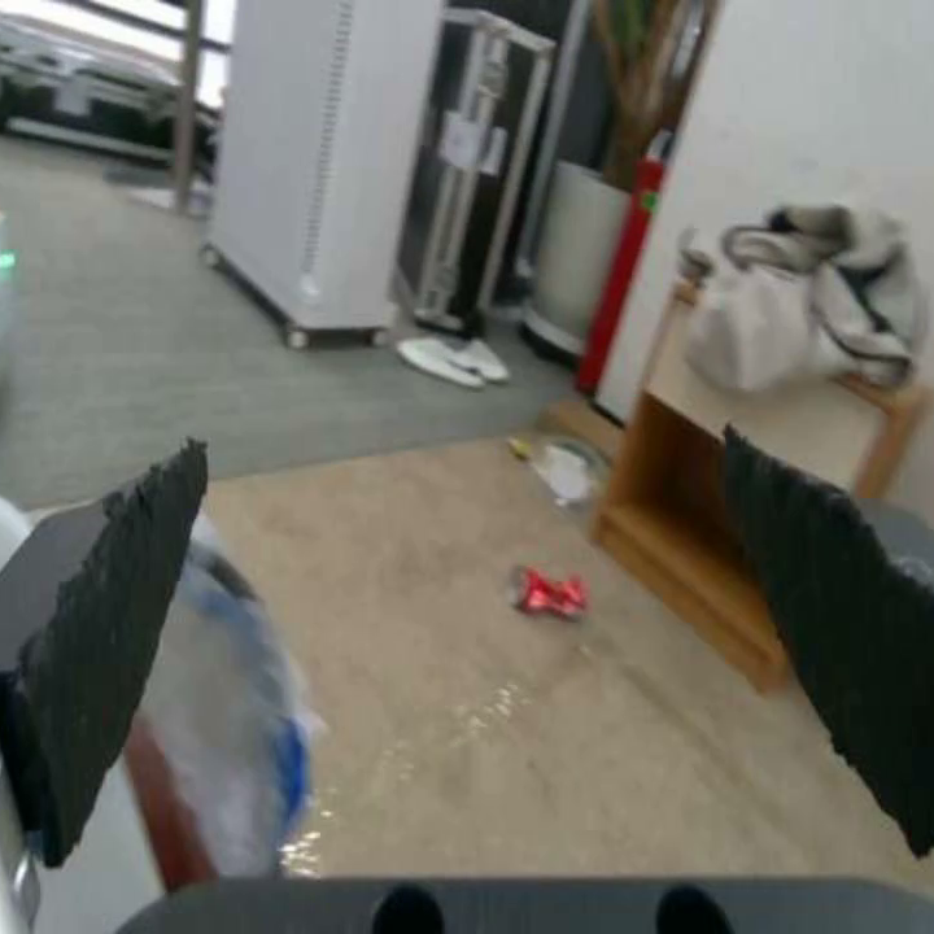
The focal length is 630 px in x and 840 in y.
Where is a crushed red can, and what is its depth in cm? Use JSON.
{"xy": [532, 592], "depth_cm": 109.5}
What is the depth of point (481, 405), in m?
1.78
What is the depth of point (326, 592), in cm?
99.5
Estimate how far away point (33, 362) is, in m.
1.24
